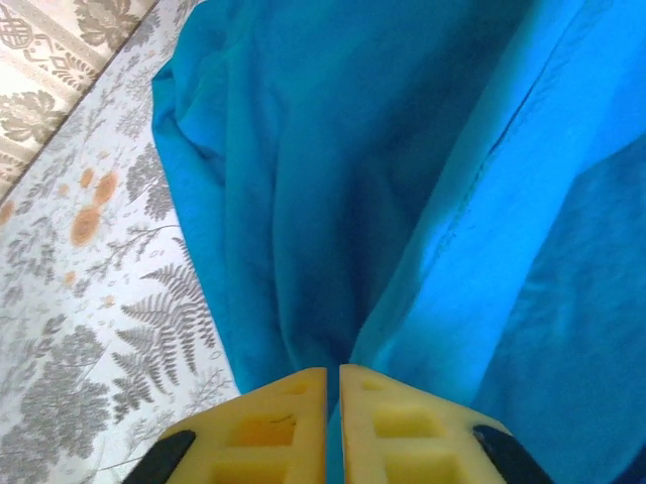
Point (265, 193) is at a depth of 24.6 cm.
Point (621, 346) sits 17.2 cm from the camera.
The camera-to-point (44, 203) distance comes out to 42.1 cm.
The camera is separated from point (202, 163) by 29.7 cm.
